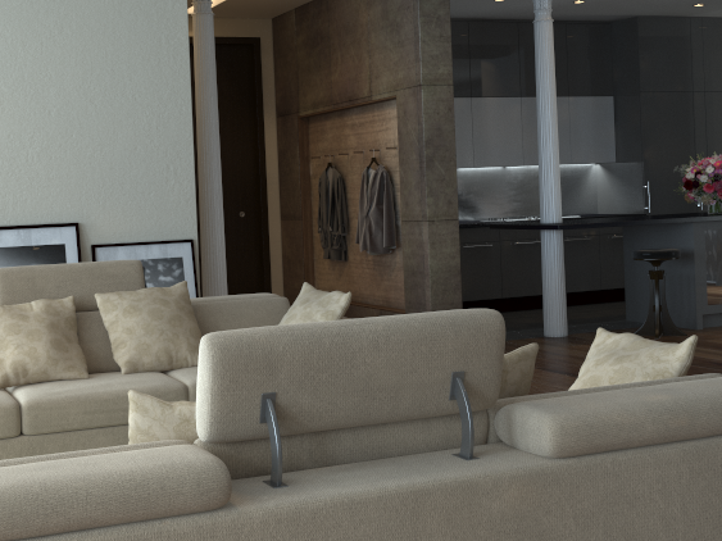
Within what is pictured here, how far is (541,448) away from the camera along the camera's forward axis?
2800 millimetres

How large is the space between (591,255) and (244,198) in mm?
3656

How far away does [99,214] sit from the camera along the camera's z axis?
7405 millimetres

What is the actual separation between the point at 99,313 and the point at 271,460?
3374mm

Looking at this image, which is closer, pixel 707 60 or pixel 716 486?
pixel 716 486

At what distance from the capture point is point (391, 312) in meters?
9.10

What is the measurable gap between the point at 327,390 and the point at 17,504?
2.57 feet

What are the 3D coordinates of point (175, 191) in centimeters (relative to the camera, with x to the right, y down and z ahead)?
(-126, -53, 762)

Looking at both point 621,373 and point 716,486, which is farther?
point 621,373

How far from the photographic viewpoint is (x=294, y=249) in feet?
35.6

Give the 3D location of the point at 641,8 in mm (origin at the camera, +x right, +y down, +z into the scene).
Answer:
(2829, -2654, 11603)

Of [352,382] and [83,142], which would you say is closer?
[352,382]

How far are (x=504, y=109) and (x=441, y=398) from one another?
9.34 metres

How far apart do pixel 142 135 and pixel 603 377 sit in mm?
4601

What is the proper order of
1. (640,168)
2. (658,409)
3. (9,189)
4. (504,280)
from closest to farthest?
(658,409) < (9,189) < (504,280) < (640,168)

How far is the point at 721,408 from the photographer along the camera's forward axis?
2978mm

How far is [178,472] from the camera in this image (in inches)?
93.5

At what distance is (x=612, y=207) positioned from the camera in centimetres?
1267

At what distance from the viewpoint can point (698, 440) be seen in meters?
2.97

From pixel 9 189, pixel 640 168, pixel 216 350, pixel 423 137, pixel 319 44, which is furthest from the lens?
pixel 640 168

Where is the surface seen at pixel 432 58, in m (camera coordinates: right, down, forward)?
(0.53, -1.58, 8.44)

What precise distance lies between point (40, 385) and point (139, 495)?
10.8 feet

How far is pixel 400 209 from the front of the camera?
29.7ft
